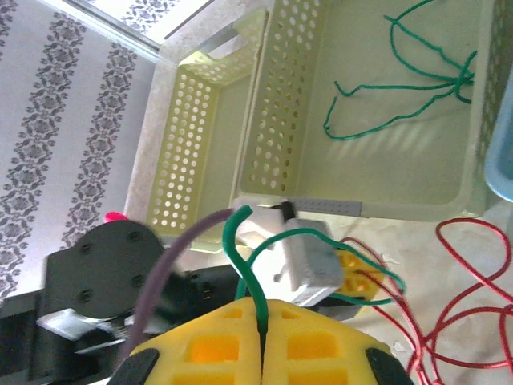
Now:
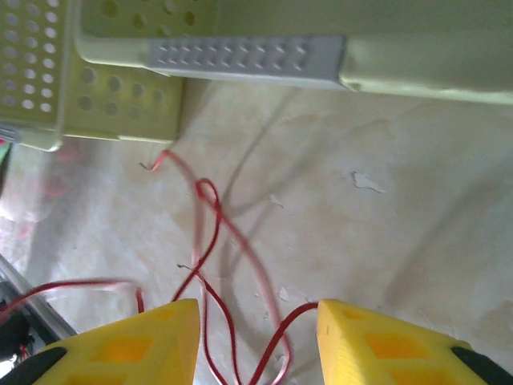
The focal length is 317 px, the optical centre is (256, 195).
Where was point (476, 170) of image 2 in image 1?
[441, 249]
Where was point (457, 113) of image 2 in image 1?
[428, 222]
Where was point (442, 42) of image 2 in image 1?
[390, 205]
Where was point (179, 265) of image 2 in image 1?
hidden
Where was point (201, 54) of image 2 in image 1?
[306, 204]
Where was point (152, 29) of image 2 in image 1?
[268, 183]
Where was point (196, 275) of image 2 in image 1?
hidden
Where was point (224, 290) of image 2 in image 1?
hidden
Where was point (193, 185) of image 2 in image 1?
hidden
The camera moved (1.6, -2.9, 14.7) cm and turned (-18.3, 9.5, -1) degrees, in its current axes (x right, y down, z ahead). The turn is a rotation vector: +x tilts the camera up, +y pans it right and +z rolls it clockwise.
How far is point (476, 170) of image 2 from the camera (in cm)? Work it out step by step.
Same point in image 1: (441, 249)
Lens distortion: small
Without the rotation = (441, 249) rotated by (18.3, -9.5, 1) degrees = (375, 149)
Parallax in x = 375 − 476 = -101 px
Pixels from centre = 375 − 256 = 119 px
Depth = (focal length × move right − pixels from centre × move ahead) / parallax = (317 × 1.6 − 119 × 14.7) / (-101) = (507.2 − 1749.3) / (-101) = -1242.1 / (-101) = 12.3 cm
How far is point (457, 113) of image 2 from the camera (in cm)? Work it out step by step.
Same point in image 1: (428, 222)
Lens distortion: small
Without the rotation = (428, 222) rotated by (18.3, -9.5, 1) degrees = (368, 123)
Parallax in x = 368 − 457 = -89 px
Pixels from centre = 368 − 256 = 112 px
Depth = (focal length × move right − pixels from centre × move ahead) / parallax = (317 × 1.6 − 112 × 14.7) / (-89) = (507.2 − 1646.4) / (-89) = -1139.2 / (-89) = 12.8 cm
